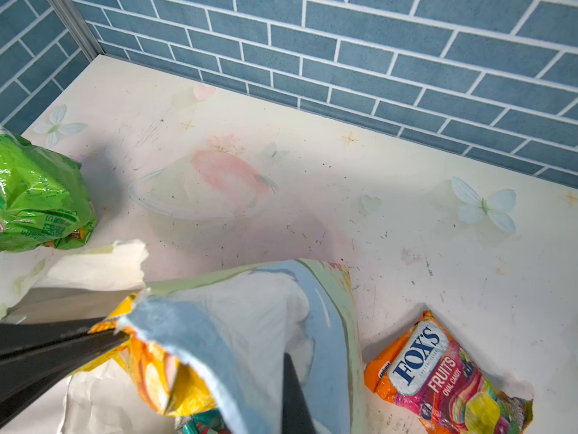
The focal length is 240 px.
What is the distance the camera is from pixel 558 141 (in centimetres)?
43.1

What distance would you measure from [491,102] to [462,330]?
13.01 inches

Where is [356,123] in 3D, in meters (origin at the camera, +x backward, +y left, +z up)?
(-0.538, -0.142, 0.184)

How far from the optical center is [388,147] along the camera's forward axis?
19.33 inches

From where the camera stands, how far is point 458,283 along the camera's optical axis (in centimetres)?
38.9

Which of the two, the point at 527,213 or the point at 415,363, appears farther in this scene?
the point at 527,213

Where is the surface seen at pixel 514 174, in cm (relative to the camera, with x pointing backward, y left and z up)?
(-47.2, -40.1, 7.0)

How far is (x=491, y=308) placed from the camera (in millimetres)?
376

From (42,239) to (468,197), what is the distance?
0.670m

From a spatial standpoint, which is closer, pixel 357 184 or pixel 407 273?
pixel 407 273

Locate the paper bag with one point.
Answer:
(257,301)

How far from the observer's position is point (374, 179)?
462 millimetres

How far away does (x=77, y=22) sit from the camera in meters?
0.555

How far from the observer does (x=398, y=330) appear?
35.7cm

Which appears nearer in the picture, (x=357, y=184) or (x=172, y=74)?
(x=357, y=184)

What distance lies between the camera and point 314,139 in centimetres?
49.6

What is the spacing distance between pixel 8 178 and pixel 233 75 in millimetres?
432

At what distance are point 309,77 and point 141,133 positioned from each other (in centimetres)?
36.0
